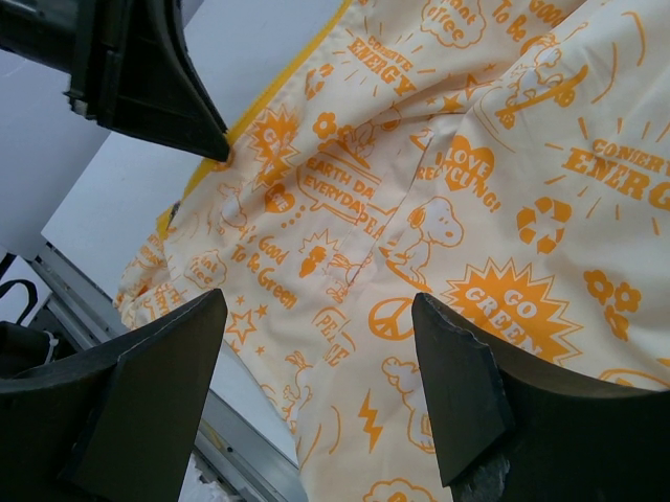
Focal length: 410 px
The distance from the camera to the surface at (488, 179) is twenty-four centimetres.
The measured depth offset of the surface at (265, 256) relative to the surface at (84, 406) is twenty-four centimetres.
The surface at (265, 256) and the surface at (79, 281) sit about thirty-six centimetres from each other.
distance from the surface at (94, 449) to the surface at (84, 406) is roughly one centimetre
